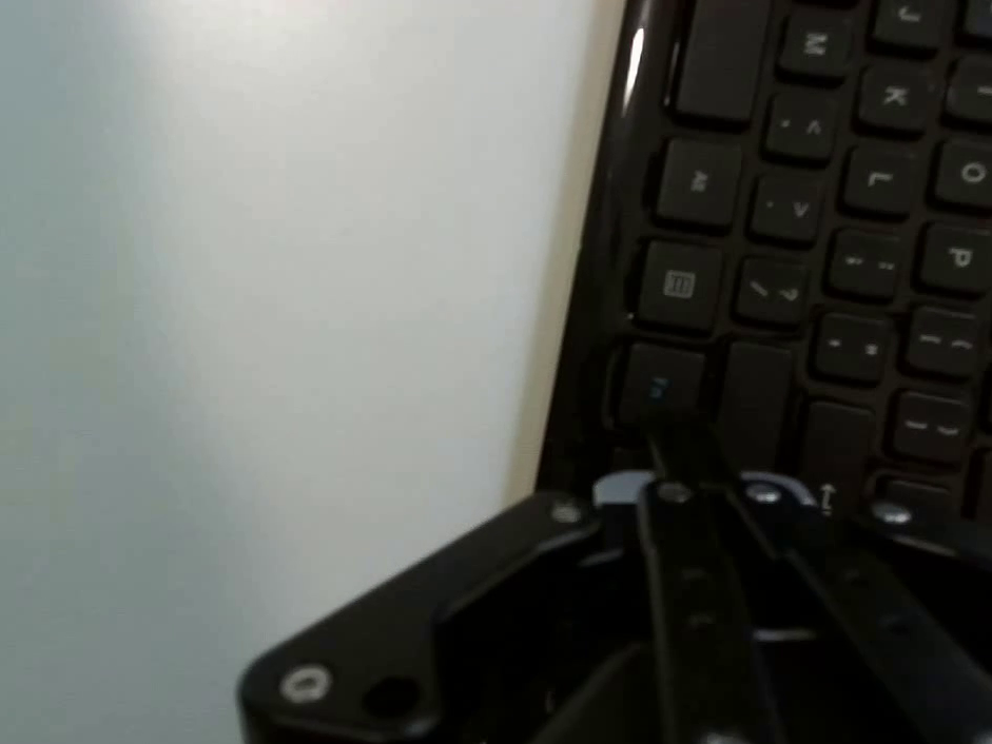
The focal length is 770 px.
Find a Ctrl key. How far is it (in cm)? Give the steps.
Position in the image: (664, 370)
Edges: (623, 382), (698, 395)
Size in the image = √((698 - 623)² + (395 - 382)²) = 76 px
Actual size ≈ 1.7 cm
Depth = focal length × actual size / size in the image = 770 × 1.7 / 76 = 17.2 cm
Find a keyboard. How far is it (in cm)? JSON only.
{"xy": [884, 275], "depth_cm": 17.1}
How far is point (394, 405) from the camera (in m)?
0.189
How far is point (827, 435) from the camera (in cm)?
17.0
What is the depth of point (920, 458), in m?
0.168
